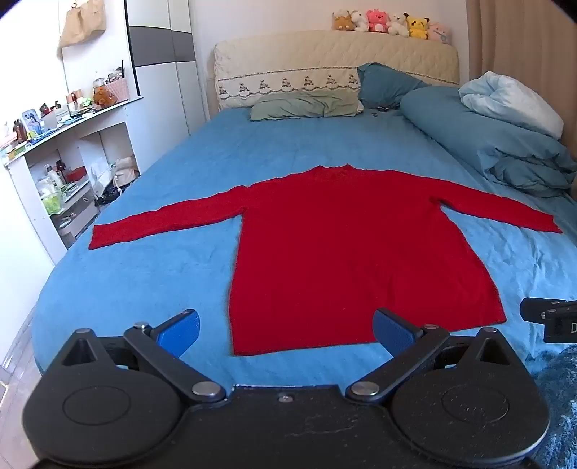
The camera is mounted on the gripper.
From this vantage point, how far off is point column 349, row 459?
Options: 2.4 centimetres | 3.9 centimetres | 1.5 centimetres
3.9 centimetres
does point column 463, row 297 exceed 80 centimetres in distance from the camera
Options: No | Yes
No
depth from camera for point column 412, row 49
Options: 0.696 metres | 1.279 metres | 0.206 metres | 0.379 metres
1.279 metres
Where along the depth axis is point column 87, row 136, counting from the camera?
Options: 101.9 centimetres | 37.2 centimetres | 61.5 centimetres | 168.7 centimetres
101.9 centimetres
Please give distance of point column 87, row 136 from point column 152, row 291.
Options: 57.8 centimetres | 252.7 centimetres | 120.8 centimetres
120.8 centimetres
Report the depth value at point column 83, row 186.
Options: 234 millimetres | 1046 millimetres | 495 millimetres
1046 millimetres
